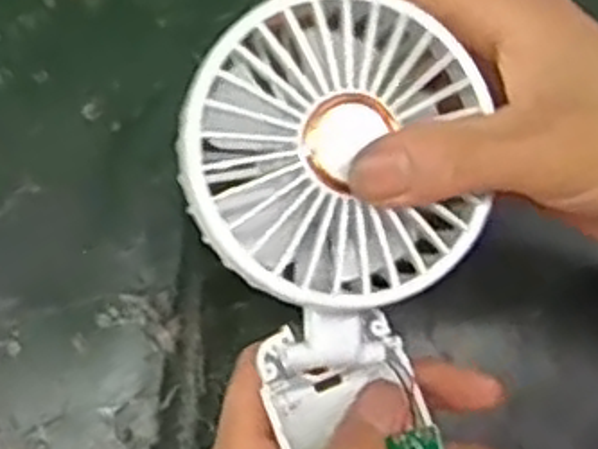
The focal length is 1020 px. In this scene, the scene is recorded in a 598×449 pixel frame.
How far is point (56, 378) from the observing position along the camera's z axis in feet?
1.288

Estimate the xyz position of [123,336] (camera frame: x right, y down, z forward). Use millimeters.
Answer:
(-70, 44, 397)

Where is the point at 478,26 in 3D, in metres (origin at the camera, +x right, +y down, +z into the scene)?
(0.050, -0.055, 0.291)

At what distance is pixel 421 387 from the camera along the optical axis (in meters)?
0.303

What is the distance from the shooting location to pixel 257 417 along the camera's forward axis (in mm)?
292

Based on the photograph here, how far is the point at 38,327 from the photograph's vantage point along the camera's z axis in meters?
0.396

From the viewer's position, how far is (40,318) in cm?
39.8

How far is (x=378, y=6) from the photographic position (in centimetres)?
28.2

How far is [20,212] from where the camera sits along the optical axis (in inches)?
16.00

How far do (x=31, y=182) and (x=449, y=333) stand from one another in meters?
0.179

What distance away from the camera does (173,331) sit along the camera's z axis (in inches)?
15.69

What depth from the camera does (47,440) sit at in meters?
0.387

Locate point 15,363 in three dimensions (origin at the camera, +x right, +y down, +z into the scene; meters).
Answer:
(-0.112, 0.055, 0.392)
